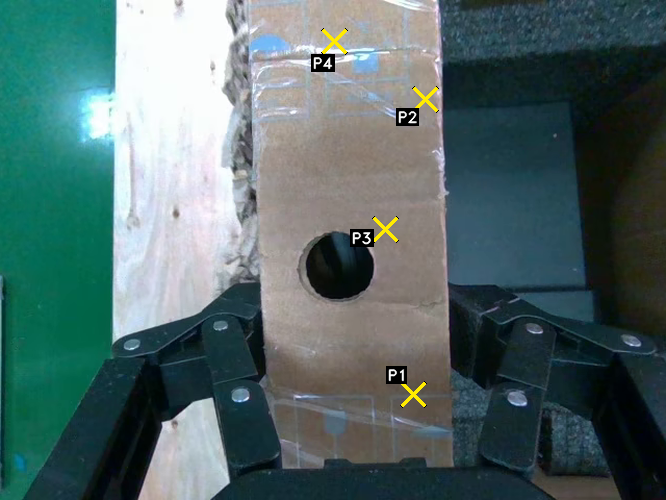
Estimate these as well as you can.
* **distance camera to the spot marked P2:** 125 millimeters
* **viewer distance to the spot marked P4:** 126 millimeters
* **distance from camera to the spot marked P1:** 128 millimeters
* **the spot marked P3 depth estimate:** 127 millimeters
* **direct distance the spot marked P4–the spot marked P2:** 30 millimeters
